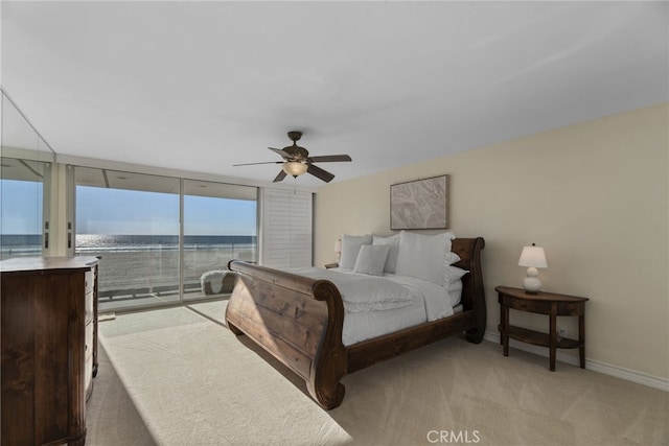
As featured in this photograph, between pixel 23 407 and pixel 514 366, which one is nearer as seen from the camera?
pixel 23 407

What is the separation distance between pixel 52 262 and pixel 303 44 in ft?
7.10

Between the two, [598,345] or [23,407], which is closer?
[23,407]

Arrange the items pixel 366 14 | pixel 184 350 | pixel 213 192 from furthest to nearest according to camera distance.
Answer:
pixel 213 192, pixel 184 350, pixel 366 14

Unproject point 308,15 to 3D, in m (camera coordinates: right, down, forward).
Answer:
(-0.13, -1.06, 1.50)

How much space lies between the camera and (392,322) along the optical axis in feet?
8.75

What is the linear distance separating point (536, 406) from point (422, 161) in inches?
125

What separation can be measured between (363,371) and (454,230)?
222cm

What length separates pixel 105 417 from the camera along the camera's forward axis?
6.57 feet

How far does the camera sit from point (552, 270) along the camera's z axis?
306 centimetres

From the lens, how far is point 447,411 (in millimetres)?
2098

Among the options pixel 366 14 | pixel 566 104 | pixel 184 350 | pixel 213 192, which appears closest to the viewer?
pixel 366 14

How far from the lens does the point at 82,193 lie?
14.5ft

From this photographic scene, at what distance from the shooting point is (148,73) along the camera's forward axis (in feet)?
6.68

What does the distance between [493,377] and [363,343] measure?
1.24 m

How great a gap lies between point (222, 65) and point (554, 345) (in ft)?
11.7

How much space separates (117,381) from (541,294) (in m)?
3.99

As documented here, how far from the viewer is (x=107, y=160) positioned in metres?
4.39

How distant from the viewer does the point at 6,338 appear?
1.56 m

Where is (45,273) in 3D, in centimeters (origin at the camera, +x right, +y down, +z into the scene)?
(-161, 28, 165)

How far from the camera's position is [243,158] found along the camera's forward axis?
421 centimetres

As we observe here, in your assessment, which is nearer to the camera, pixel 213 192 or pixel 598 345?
pixel 598 345

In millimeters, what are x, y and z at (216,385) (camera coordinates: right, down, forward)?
(-962, 1333, 2418)
